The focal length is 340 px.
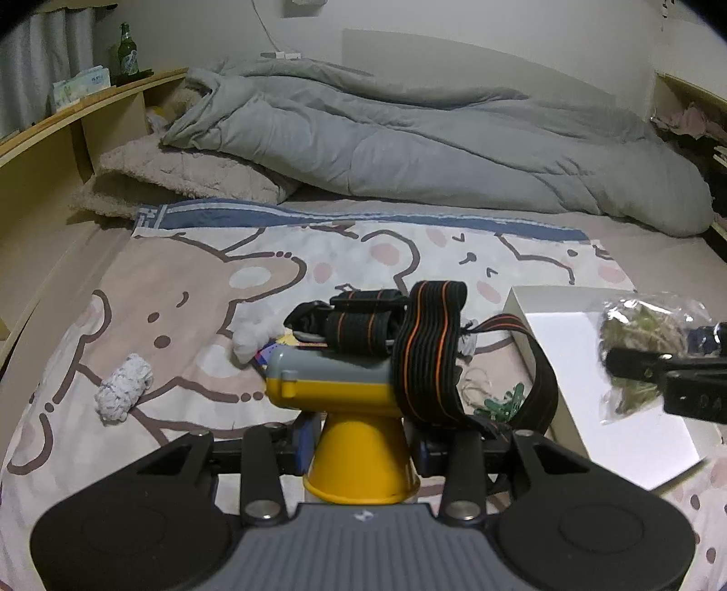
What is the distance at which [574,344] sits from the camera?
0.425 metres

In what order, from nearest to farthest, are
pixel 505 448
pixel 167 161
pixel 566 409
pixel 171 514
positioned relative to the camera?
pixel 171 514, pixel 505 448, pixel 566 409, pixel 167 161

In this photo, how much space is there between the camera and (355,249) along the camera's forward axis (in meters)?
0.539

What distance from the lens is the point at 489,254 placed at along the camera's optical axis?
550mm

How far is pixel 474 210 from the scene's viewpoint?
709mm

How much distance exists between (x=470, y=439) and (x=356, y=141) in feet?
2.419

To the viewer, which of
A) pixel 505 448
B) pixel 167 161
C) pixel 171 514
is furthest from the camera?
pixel 167 161

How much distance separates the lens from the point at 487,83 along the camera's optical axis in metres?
0.894

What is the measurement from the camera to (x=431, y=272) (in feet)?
1.694

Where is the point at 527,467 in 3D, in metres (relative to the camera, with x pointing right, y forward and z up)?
(0.042, 0.073, -0.034)

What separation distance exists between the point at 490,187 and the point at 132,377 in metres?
0.775

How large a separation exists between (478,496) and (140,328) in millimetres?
478

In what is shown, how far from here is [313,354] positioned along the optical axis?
0.381ft

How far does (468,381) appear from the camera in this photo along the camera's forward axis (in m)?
0.384

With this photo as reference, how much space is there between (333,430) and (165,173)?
0.659 m

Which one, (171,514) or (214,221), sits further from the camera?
(214,221)

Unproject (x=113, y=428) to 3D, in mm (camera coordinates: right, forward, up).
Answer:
(-277, 291, -109)

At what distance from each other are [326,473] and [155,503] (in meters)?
0.064

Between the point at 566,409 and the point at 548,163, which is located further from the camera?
the point at 548,163

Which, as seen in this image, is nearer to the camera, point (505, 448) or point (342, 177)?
point (505, 448)

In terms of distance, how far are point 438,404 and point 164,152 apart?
71.6 cm

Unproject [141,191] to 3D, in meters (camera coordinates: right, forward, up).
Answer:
(-0.470, 0.565, 0.296)

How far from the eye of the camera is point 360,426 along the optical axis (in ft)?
0.367
